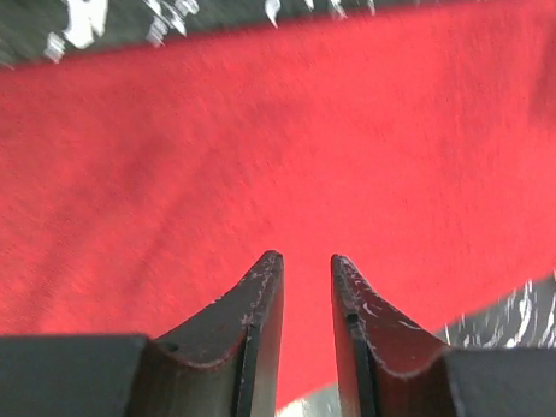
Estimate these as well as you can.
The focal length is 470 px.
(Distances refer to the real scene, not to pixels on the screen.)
spatial distance pixel column 507, row 79 to pixel column 53, row 287: 32.6 centimeters
spatial distance pixel column 0, row 64 to pixel column 201, row 168: 10.1 centimeters
spatial distance pixel column 403, row 31 to pixel column 539, row 219: 21.7 centimeters
nearer the camera, pixel column 53, row 287 or pixel column 507, row 79: pixel column 53, row 287
pixel column 539, row 219 observed depth: 39.0 centimeters
more remote of pixel column 0, row 64 and pixel column 403, row 31: pixel column 403, row 31
distance from camera to pixel column 250, row 204: 27.6 centimeters
camera depth of pixel column 201, row 168: 26.0 centimeters
